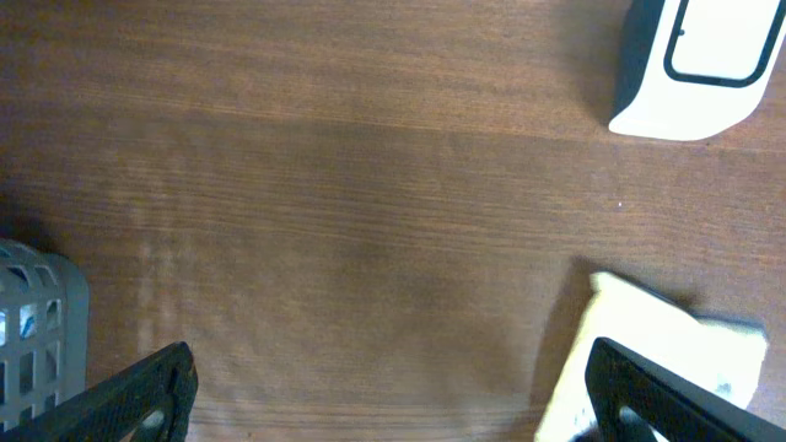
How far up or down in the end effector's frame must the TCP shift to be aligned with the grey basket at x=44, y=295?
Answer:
down 103 millimetres
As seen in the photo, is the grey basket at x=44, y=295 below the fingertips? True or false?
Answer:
false
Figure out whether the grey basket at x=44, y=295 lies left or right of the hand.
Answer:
left
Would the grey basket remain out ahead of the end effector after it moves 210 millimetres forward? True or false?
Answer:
false
